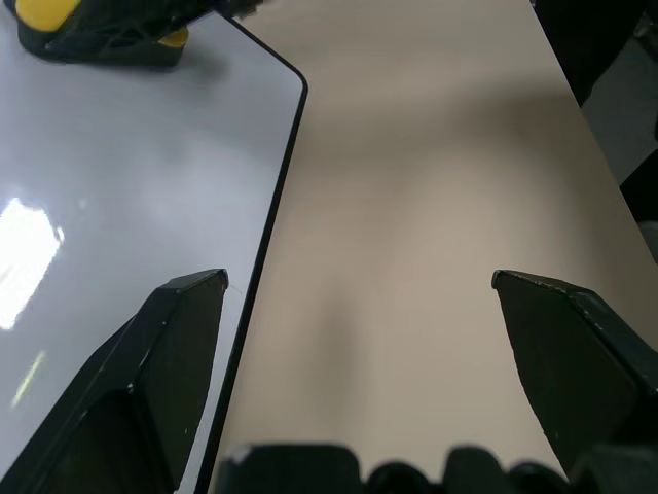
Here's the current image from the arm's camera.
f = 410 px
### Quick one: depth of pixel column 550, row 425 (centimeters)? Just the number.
7.9

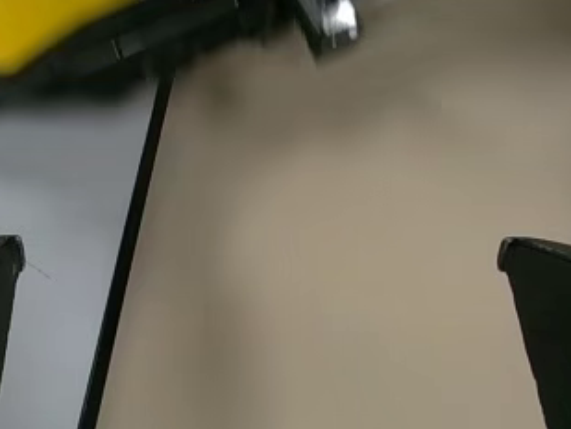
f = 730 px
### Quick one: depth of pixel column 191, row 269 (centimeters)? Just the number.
22.7

